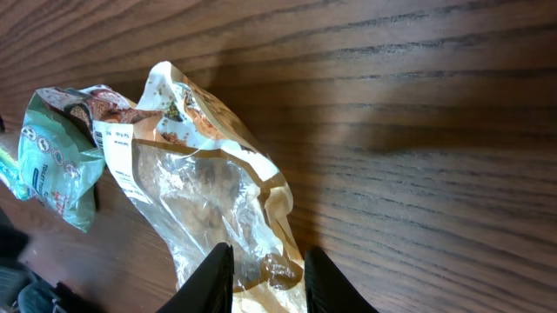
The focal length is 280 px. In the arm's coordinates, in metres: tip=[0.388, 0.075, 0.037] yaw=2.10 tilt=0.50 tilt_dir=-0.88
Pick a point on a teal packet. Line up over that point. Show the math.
Teal packet: pixel (61, 161)
Spot straight below the gripper: (322, 190)
Error right in the picture ~ -0.200 m
Error up in the picture ~ -0.030 m, ignoring height (the point only appears above the landing spot because of the viewpoint)
Picture right, in the arm's axes = (cos(yaw), sin(yaw)) = (cos(2.10), sin(2.10)) = (-0.505, 0.863)
Picture up, in the arm's axes = (-sin(yaw), cos(yaw)) = (-0.863, -0.505)
Move = error right * picture right + error up * picture up = -0.200 * (-0.505, 0.863) + (-0.030) * (-0.863, -0.505) = (0.127, -0.157) m
New position = tip + move = (0.388, 0.075) + (0.127, -0.157) = (0.515, -0.082) m
Distance to move = sqrt(0.127**2 + (-0.157)**2) = 0.202 m
Lined up already (within 0.02 m)? 0.202 >= 0.02, so no
